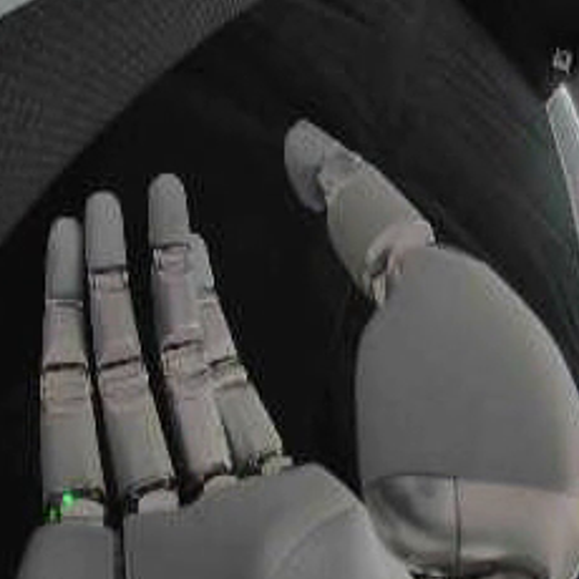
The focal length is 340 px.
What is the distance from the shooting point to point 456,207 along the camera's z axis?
99.0 cm

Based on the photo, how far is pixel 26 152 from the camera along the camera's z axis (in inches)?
6.74

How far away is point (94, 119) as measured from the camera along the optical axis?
0.23 metres

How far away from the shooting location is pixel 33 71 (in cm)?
14.3

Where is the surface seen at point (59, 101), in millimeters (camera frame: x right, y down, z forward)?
(-153, -97, 179)

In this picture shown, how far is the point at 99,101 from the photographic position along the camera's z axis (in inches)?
8.84

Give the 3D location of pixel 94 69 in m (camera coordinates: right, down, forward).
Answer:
(-0.139, -0.124, 0.196)

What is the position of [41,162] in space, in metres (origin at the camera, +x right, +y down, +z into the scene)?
(-0.173, -0.069, 0.192)

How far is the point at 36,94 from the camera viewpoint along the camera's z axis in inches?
6.09

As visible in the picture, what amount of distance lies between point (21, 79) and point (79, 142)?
0.09 meters

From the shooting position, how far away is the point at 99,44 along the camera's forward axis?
0.19 metres

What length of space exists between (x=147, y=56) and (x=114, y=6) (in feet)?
0.26

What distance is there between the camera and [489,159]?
4.018 ft

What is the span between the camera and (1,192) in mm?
164
